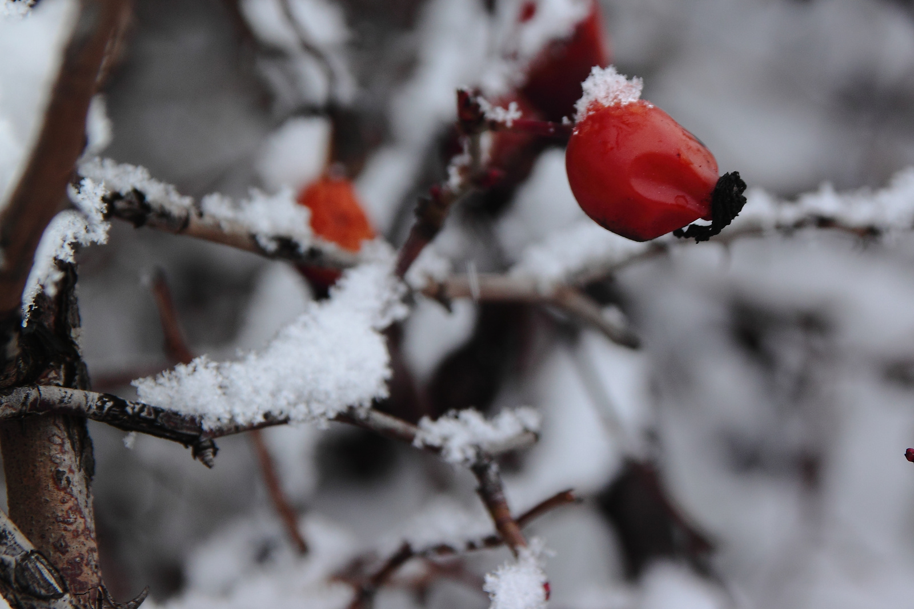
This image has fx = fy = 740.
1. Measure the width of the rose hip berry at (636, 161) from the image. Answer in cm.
approximately 1.2 cm
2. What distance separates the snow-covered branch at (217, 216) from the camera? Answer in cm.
approximately 8.3 cm
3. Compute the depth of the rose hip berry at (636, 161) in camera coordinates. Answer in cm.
approximately 6.9 cm
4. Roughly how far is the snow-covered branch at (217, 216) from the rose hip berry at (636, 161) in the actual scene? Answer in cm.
approximately 4.6 cm
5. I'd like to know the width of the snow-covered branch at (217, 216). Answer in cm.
approximately 0.5 cm
